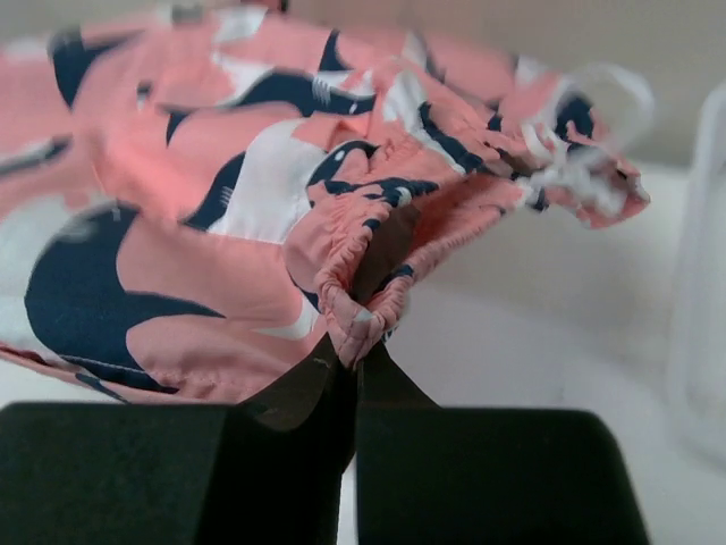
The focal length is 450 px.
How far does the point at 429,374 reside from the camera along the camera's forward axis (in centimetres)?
45.2

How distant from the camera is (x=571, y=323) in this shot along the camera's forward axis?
445 mm

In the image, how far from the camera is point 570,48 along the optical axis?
0.453 m

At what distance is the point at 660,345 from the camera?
0.421 metres

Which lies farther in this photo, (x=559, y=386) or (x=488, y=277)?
(x=488, y=277)

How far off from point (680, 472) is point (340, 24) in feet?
1.878

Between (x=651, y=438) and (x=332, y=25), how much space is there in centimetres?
54.8

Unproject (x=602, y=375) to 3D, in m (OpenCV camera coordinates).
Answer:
(0.219, 0.101, 0.420)

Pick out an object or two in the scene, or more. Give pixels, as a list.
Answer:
- white drawstring (590, 136)
- elastic waistband (357, 300)

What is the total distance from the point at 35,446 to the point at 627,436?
0.464 m

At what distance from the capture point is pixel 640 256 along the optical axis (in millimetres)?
459

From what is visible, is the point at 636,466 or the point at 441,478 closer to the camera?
the point at 441,478

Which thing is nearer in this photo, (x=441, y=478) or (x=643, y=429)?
(x=441, y=478)

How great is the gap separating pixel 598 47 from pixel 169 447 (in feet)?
1.738

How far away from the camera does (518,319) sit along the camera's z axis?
45.7 centimetres

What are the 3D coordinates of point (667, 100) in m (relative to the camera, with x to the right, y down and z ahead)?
(0.313, -0.179, 0.468)

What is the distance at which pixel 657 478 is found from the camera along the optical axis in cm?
37.9

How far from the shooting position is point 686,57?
0.420m
